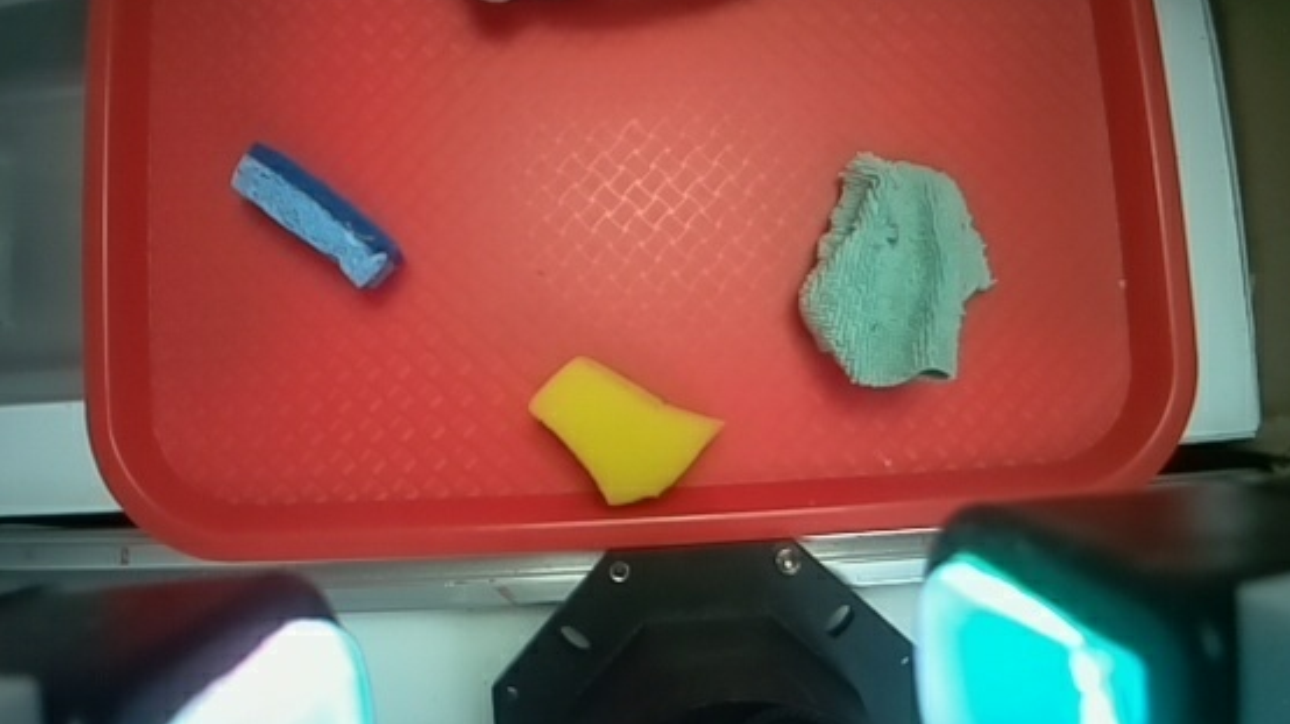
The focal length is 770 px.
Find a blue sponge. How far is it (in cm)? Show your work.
Location: (317, 217)
Edge pixels: (298, 239), (334, 193)
Size in the image = sqrt((334 - 298)**2 + (239 - 193)**2) = 58 px
Real size ~ 2.1 cm
Distance from the camera = focal length * real size / size in the image = 770 * 2.1 / 58 = 27.9 cm
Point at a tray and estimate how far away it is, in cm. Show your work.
Location: (154, 455)
Edge pixels: (87, 169), (1174, 169)
Size in the image = 1174 - 87 = 1087 px
Real size ~ 40.7 cm
Distance from the camera = focal length * real size / size in the image = 770 * 40.7 / 1087 = 28.8 cm
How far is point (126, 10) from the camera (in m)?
0.275
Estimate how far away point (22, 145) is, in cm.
28.1
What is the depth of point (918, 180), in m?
0.277
